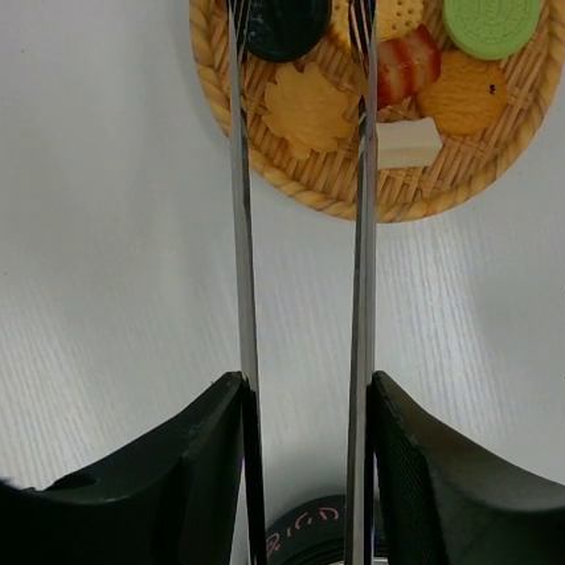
So, is the food currently left of my fingers? Return a boolean.
false
In screen terms, is the woven plate at 428,200 up or down from the food?
down
Which horizontal direction, as seen in the wrist camera image, should the woven plate at 428,200 be moved so it's aligned with the gripper?
left
Is a 30cm forward movement of the gripper going to overshoot the woven plate at 428,200 with the fingertips? Return a boolean.
true
